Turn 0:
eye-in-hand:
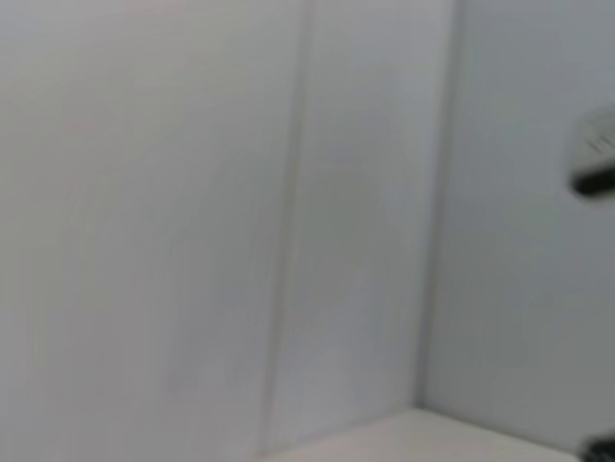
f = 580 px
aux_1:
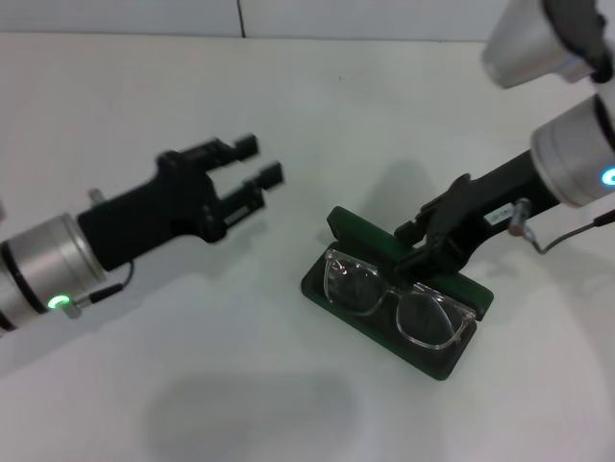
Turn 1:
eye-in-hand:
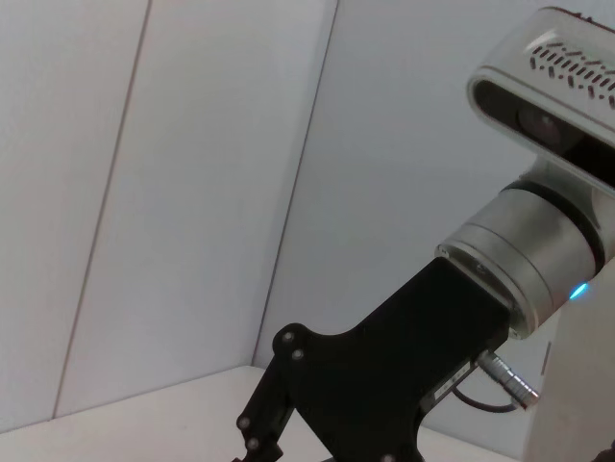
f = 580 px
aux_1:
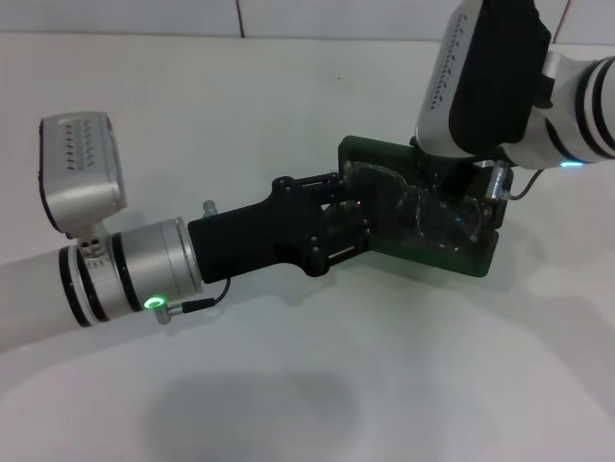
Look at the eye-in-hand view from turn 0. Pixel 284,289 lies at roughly 0.622 m from the camera.
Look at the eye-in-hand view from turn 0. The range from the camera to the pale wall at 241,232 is 0.558 m.
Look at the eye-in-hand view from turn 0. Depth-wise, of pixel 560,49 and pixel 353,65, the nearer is pixel 353,65.
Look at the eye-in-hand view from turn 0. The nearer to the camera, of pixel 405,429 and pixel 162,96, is pixel 162,96.
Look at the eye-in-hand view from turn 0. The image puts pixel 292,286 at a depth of 0.632 m.
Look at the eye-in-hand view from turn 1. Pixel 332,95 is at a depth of 0.855 m.
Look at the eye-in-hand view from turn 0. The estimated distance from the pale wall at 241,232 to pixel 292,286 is 0.105 m.
